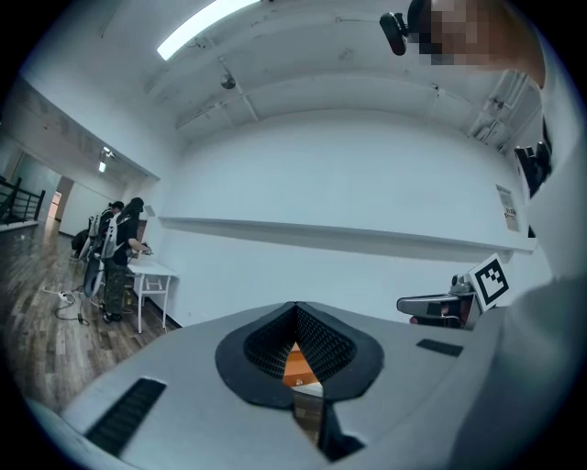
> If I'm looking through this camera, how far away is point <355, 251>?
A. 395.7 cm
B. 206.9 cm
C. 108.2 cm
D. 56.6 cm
C
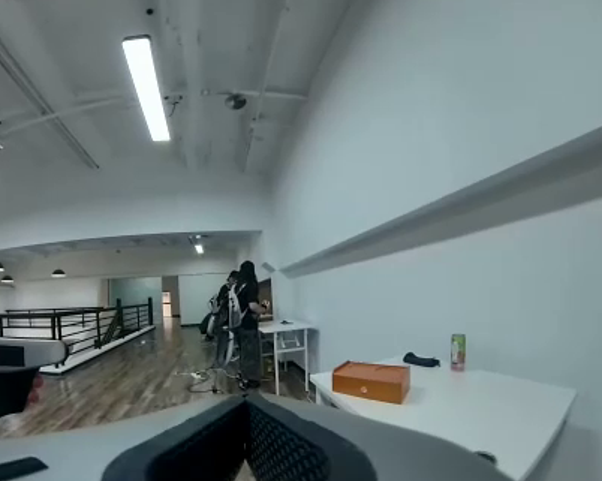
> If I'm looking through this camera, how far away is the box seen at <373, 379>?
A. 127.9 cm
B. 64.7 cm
B
